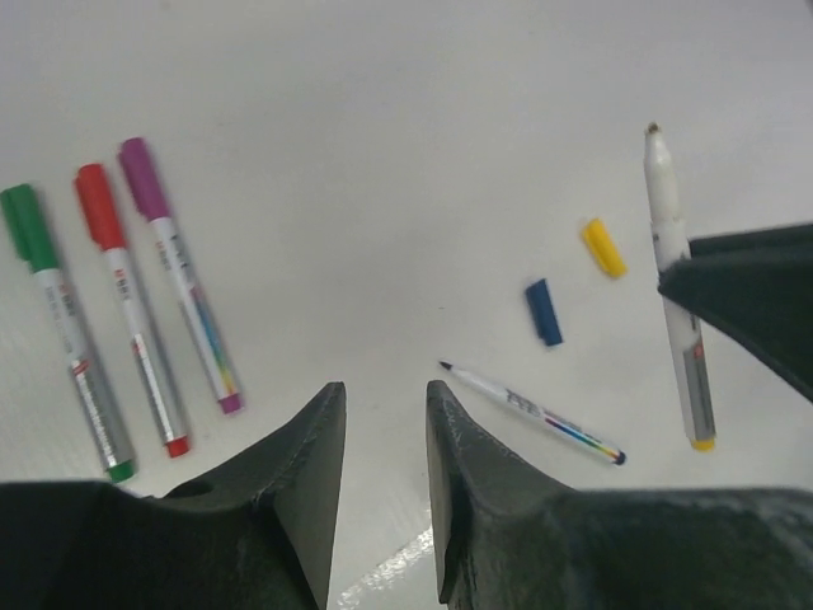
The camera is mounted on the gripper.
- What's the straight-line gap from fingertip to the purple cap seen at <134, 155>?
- Approximately 183 mm.
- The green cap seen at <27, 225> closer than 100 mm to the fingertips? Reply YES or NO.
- NO.
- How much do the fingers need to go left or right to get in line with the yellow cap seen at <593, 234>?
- Right 130 mm.
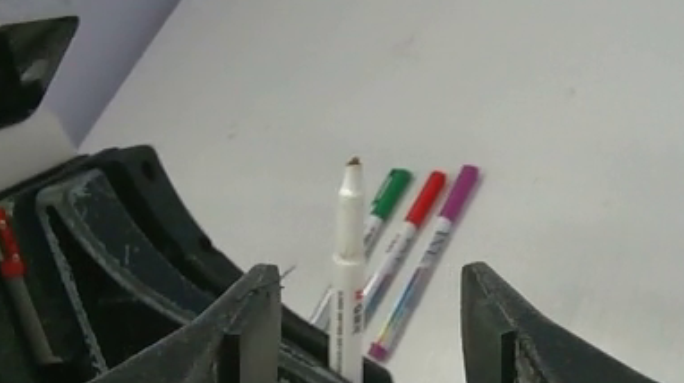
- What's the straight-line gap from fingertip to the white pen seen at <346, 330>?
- Approximately 72 mm.
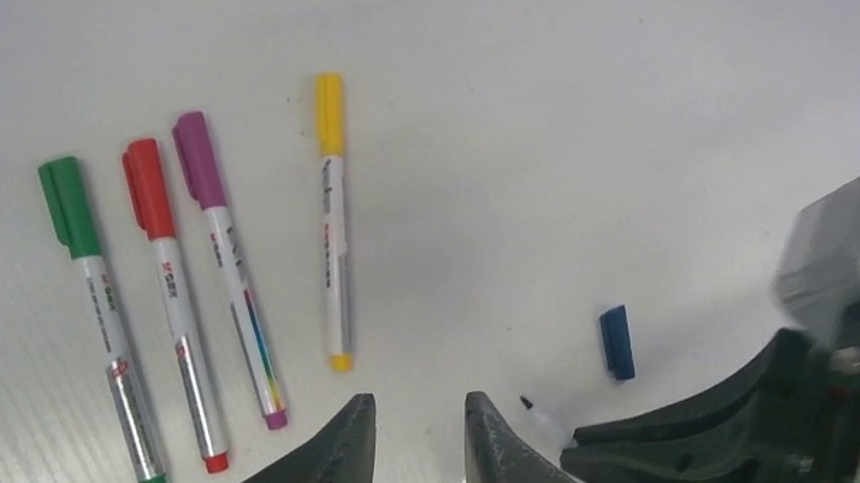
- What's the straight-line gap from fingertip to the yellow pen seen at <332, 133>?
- Approximately 158 mm.
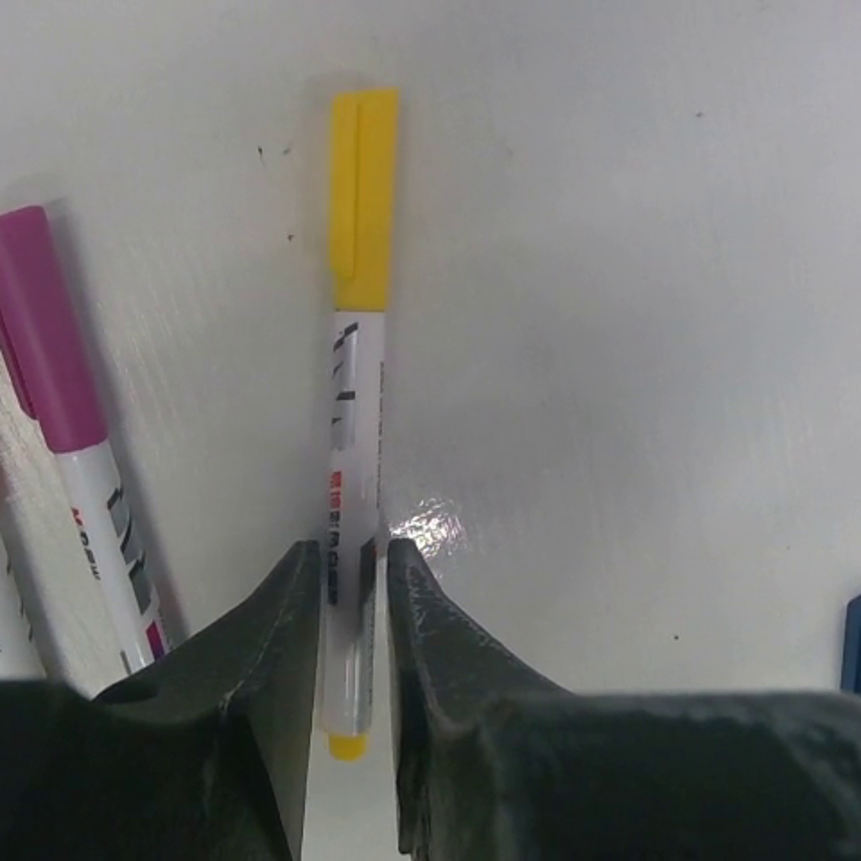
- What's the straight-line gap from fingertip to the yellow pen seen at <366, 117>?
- Approximately 85 mm.
